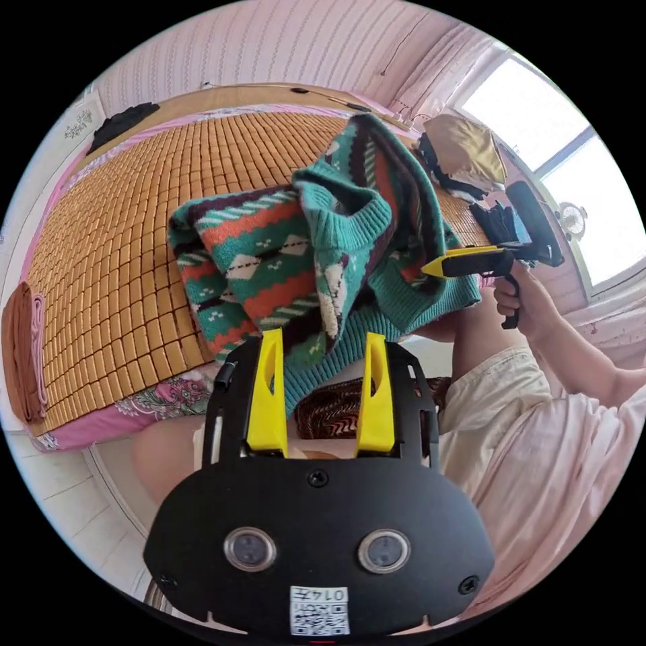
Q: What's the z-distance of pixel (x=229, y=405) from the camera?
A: 7.1 cm
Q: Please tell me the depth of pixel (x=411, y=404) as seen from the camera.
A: 7.5 cm
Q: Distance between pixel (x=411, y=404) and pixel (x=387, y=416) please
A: 1.4 cm
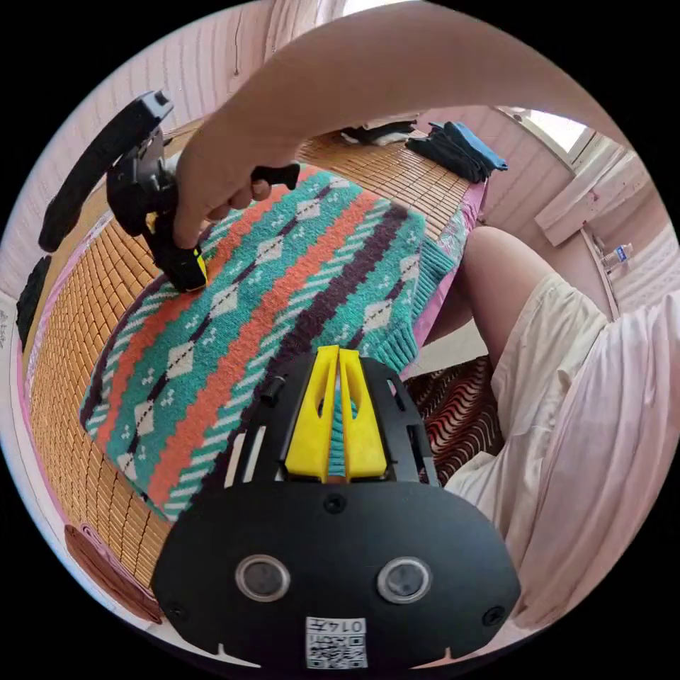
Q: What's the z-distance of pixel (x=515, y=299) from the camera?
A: 27.4 cm
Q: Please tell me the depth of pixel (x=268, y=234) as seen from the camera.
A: 24.2 cm
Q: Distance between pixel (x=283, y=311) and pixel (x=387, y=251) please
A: 16.9 cm
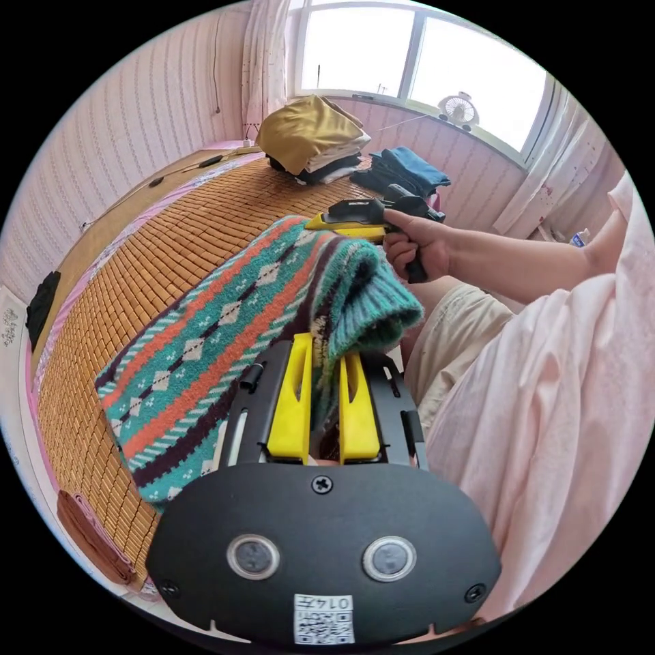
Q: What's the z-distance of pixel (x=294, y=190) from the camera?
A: 60.5 cm
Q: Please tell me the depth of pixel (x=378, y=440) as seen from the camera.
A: 6.4 cm
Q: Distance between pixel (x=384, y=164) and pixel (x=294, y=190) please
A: 36.7 cm
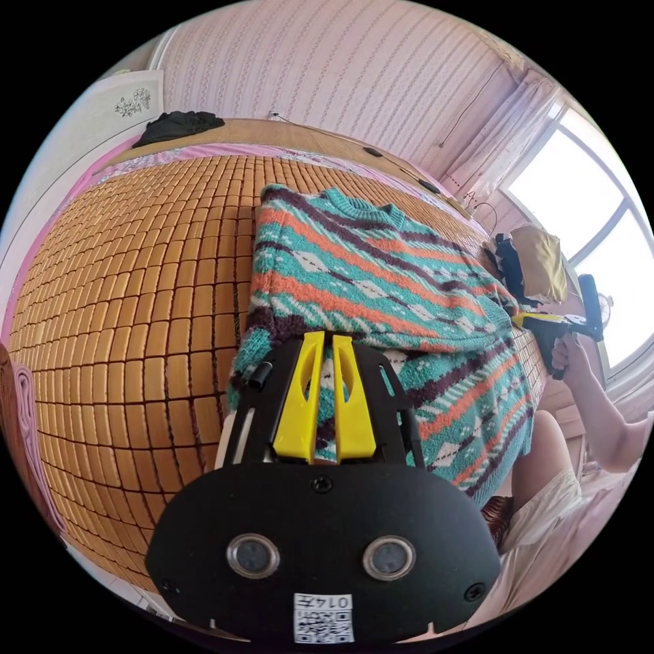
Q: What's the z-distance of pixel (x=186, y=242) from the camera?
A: 21.3 cm
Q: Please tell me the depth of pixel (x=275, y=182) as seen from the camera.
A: 35.7 cm
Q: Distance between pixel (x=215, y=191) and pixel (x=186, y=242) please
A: 17.1 cm
